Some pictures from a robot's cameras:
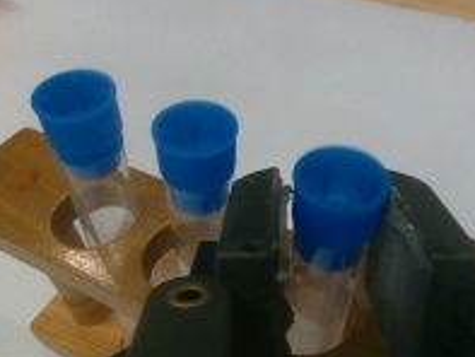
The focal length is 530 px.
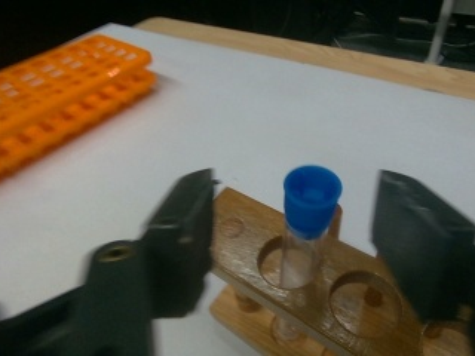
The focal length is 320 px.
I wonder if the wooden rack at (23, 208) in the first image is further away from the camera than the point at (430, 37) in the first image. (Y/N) N.
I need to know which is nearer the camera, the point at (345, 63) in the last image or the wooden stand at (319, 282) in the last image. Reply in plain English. Going with the wooden stand at (319, 282) in the last image.
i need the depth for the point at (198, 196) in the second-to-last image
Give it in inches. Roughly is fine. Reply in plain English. Around 4 in.
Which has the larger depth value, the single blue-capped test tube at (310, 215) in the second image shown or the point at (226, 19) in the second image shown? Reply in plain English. Farther: the point at (226, 19) in the second image shown
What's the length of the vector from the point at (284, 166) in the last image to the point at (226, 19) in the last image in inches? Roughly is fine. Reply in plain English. About 60 in, straight-line.
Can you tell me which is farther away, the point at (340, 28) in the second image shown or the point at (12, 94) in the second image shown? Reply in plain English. It would be the point at (340, 28) in the second image shown.
